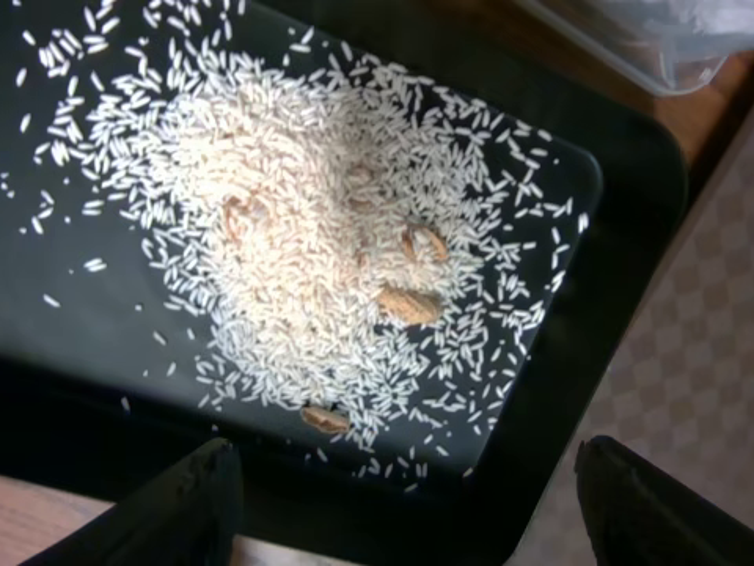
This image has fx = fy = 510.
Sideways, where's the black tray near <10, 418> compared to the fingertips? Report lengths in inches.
Left by 5.6 inches
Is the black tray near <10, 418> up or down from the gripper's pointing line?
Down
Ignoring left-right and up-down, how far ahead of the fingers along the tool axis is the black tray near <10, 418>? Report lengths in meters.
Approx. 0.071 meters
